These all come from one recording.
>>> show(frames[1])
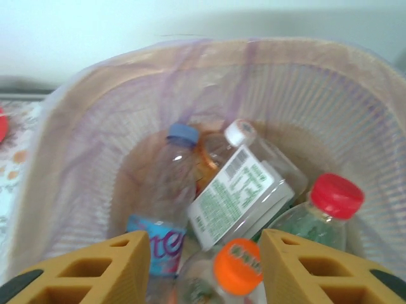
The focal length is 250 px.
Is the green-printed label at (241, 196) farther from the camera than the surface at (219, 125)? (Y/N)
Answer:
N
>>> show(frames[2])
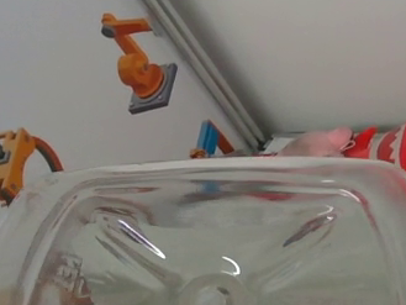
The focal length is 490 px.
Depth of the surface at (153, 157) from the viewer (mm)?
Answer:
roughly 861 millimeters
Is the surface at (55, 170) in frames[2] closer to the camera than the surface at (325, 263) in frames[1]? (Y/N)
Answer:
N
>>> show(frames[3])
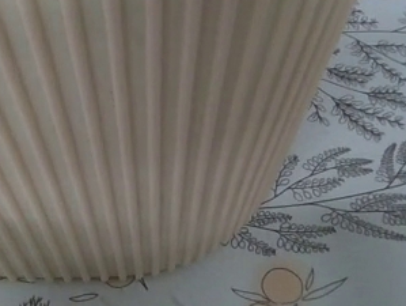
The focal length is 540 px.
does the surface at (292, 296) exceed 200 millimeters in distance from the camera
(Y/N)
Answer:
N
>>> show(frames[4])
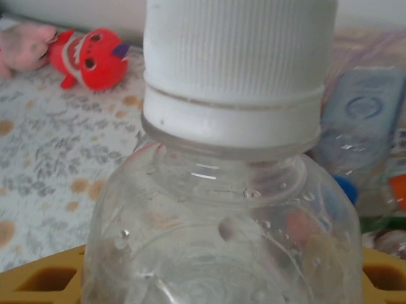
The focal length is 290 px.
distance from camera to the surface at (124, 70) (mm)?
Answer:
roughly 605 millimeters
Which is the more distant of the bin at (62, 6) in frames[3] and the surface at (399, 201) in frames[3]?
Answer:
the surface at (399, 201) in frames[3]
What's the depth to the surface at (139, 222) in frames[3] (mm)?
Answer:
roughly 126 millimeters
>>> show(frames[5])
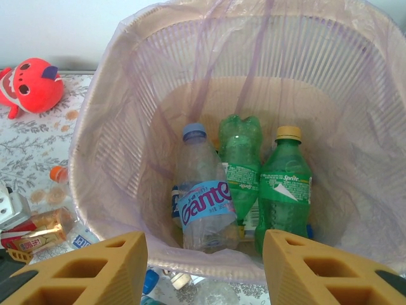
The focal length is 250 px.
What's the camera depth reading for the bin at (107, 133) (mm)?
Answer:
roughly 209 millimeters
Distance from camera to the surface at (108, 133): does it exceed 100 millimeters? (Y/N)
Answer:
Y
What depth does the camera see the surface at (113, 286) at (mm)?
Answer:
roughly 63 millimeters
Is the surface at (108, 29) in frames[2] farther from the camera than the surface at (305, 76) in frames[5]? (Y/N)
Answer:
Y
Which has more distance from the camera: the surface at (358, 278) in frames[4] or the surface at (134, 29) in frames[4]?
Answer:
the surface at (134, 29) in frames[4]
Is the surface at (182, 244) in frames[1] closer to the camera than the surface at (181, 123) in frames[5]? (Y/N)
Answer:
Y
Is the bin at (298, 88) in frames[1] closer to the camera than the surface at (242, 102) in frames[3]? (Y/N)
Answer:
N
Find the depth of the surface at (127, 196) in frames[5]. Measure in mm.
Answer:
roughly 216 millimeters
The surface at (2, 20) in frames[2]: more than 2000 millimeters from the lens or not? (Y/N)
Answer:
N
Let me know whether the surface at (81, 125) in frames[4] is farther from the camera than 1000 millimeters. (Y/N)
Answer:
N
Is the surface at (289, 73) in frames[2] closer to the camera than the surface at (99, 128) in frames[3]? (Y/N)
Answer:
N
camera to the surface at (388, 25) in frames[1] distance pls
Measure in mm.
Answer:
roughly 371 millimeters
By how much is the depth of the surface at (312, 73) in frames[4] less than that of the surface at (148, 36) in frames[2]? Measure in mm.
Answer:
784 millimeters
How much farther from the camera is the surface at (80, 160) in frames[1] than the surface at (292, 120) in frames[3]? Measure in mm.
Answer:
63 millimeters
